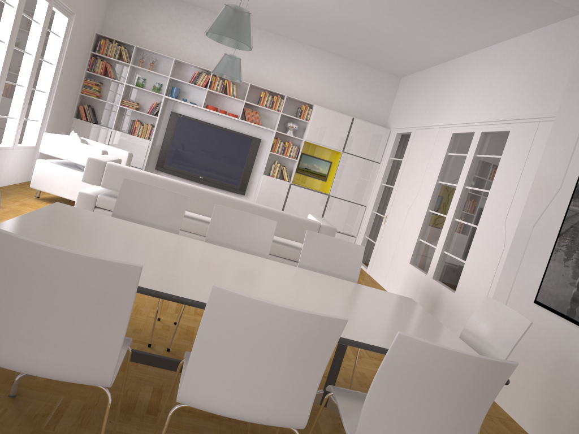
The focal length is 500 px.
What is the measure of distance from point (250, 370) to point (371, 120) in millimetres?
8230

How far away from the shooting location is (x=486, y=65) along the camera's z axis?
626 centimetres

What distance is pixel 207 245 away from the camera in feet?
10.3

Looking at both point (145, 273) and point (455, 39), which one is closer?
point (145, 273)

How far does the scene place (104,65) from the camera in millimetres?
8431

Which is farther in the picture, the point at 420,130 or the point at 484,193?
the point at 420,130

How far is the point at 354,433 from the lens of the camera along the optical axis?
6.06 feet

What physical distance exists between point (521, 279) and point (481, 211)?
1423mm

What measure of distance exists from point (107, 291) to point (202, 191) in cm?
352

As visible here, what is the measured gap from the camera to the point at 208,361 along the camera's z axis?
1722mm

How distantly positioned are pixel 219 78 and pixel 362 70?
267 cm

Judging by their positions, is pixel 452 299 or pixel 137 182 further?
pixel 452 299

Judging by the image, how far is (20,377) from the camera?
2261 mm

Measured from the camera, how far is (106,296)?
1608 mm

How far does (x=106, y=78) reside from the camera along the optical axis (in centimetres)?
843

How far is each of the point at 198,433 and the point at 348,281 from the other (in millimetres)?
1406

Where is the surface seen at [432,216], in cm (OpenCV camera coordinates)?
(189, 14, 664)

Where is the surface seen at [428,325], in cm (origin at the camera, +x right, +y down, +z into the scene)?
(78, 67, 283)

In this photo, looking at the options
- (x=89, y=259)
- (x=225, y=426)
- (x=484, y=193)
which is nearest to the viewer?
(x=89, y=259)

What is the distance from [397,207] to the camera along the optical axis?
7.79 metres

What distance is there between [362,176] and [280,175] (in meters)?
1.50

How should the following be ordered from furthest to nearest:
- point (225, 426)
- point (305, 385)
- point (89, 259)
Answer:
point (225, 426)
point (305, 385)
point (89, 259)

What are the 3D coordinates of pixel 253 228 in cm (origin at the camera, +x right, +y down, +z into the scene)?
(-26, 16, 368)
